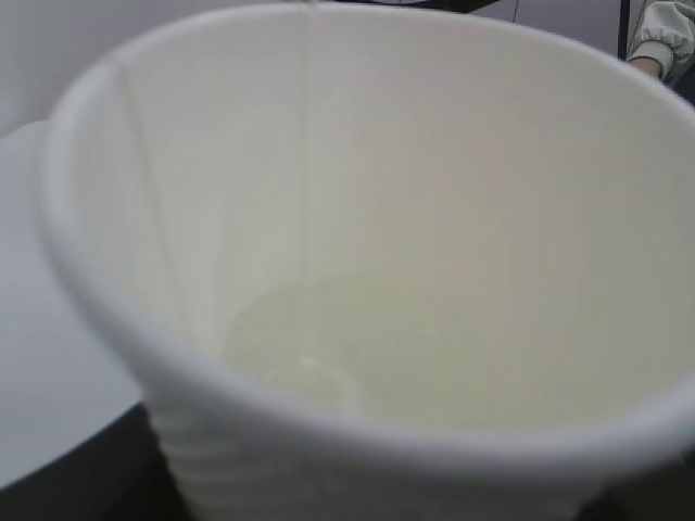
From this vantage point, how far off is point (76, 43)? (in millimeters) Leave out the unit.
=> 589
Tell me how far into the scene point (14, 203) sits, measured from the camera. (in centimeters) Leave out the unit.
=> 48
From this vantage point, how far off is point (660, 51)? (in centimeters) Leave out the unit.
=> 95
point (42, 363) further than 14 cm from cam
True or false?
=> True
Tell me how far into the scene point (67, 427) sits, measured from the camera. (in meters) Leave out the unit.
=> 0.29
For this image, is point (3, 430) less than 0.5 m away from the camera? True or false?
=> True
